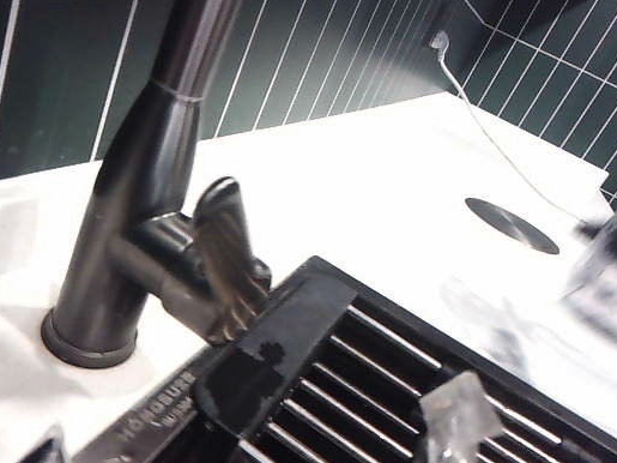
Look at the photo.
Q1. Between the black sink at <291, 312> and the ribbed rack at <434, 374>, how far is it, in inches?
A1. Estimated: 5.3 inches.

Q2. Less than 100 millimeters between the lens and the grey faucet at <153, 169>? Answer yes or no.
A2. No.

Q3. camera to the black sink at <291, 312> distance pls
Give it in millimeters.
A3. The black sink at <291, 312> sits about 381 millimeters away.

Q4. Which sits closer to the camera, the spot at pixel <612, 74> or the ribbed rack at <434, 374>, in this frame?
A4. Closer: the ribbed rack at <434, 374>

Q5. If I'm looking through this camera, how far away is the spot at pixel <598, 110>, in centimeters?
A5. Estimated at 181.3 centimeters.

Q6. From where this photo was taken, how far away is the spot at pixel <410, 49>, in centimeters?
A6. That's 100.8 centimeters.

